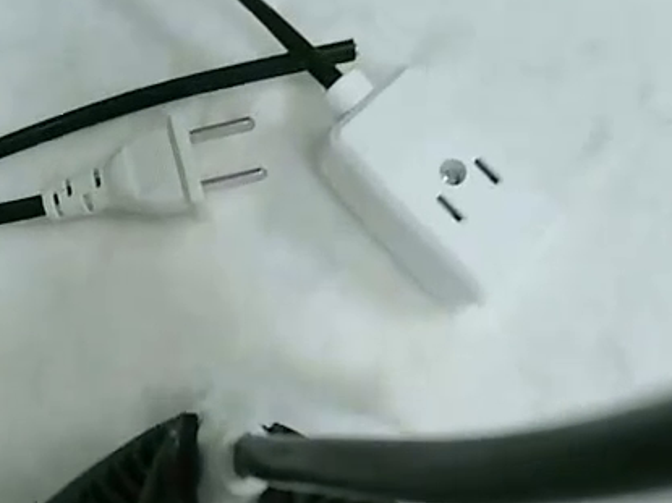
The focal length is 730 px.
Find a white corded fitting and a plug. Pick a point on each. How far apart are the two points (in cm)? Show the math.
White corded fitting: pixel (153, 177), depth ≈ 17.7 cm
Plug: pixel (436, 190), depth ≈ 15.9 cm
Offset across the image ≈ 6.5 cm
Depth offset = 17.7 - 15.9 = 1.8 cm
Distance = sqrt(offset across the image^2 + depth offset^2) = sqrt(6.5^2 + 1.8^2) = 6.7 cm
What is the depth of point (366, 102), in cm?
16.6
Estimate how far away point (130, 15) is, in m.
0.195
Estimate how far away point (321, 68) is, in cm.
17.9
